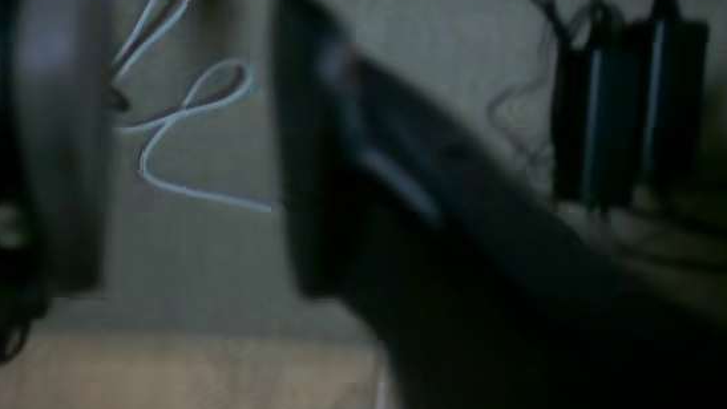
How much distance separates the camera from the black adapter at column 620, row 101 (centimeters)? Roughly 101.3 cm from the viewpoint.
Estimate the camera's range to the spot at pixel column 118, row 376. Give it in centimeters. It's roughly 94.2 cm from the lens.
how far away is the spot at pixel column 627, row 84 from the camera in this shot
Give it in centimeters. Roughly 101.0 cm.
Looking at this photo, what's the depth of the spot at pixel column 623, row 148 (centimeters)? Its depth is about 103.0 cm.
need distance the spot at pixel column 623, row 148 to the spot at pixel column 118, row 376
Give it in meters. approx 0.712 m
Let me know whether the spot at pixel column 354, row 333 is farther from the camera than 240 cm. No.
